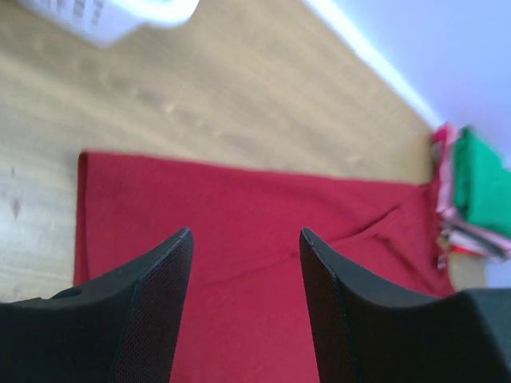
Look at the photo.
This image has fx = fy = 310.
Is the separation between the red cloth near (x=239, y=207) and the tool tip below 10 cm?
no
